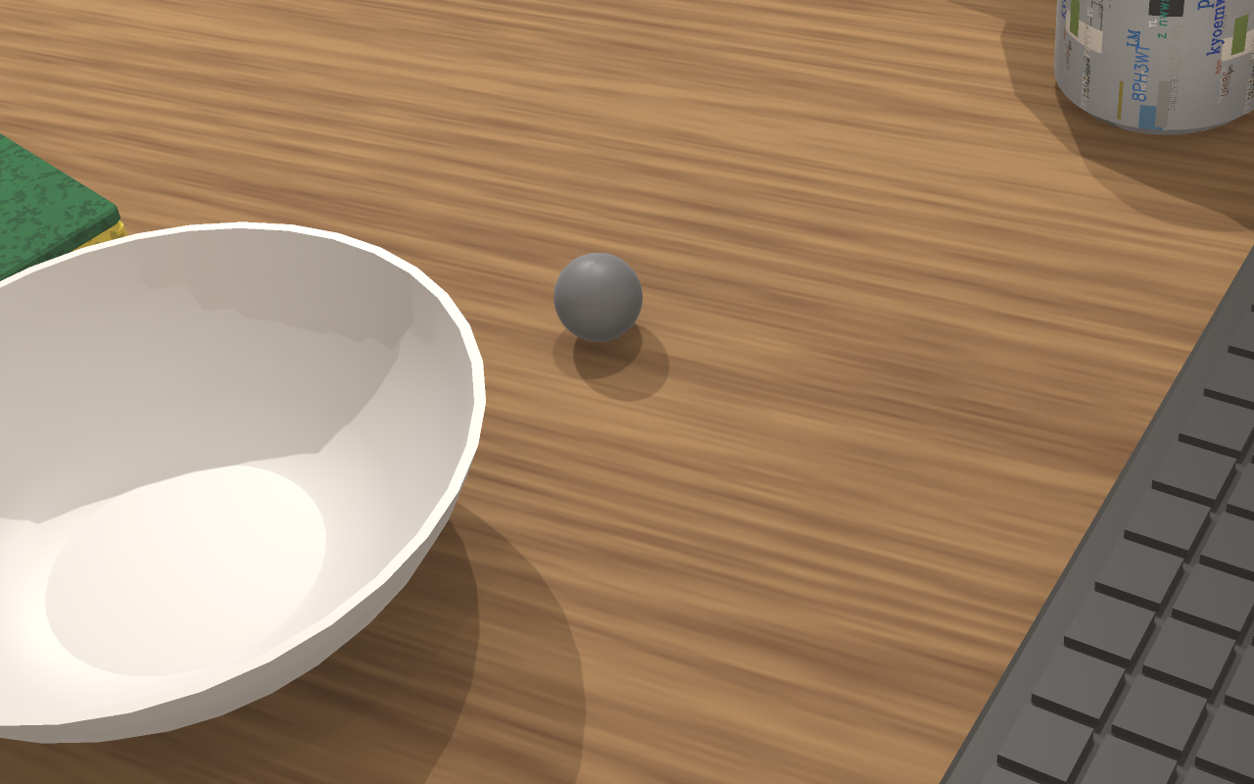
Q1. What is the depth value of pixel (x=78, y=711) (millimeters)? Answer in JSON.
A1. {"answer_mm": 398}

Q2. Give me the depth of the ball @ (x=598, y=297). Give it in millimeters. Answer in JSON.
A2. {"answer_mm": 532}

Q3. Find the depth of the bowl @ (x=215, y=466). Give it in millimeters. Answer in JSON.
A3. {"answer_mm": 523}

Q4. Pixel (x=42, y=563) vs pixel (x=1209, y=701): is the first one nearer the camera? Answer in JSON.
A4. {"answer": false}

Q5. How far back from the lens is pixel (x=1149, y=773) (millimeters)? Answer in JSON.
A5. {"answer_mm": 394}

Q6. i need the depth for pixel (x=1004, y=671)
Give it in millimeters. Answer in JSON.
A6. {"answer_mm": 425}

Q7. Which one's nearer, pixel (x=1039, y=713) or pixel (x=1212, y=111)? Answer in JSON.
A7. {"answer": "pixel (x=1039, y=713)"}

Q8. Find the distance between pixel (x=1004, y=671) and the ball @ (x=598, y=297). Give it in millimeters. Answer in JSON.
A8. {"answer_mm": 172}

